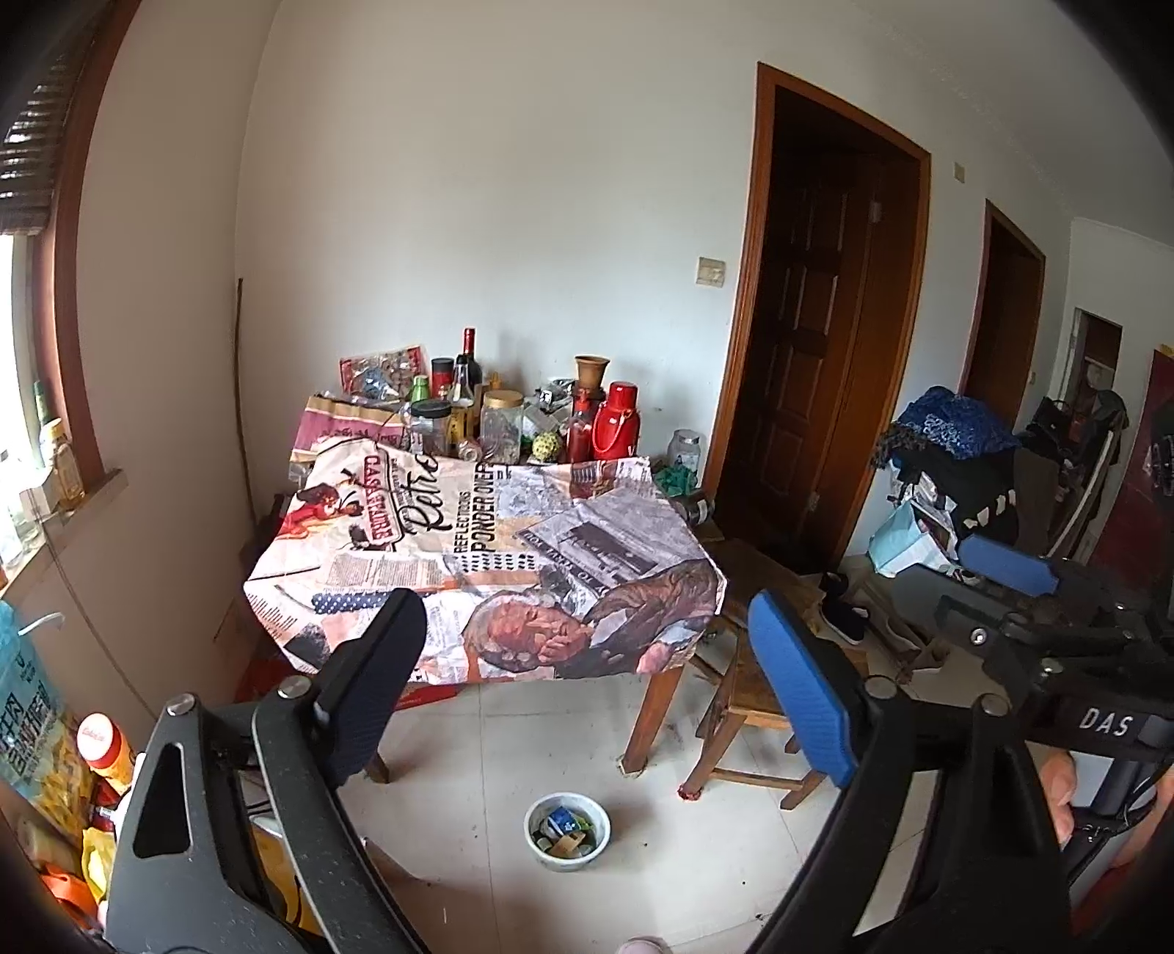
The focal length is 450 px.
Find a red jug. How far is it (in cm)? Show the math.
Position in the image: (617, 419)
Edges: (615, 381), (615, 459)
Size in pixels = 459 − 381 = 78 px
Actual size ≈ 17.2 cm
Depth = focal length × actual size / size in pixels = 450 × 17.2 / 78 = 99.2 cm
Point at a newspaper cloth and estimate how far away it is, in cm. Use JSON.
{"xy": [569, 571], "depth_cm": 68.9}
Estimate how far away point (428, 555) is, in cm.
68.3
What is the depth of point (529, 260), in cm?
110.9
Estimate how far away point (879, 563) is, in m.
1.401
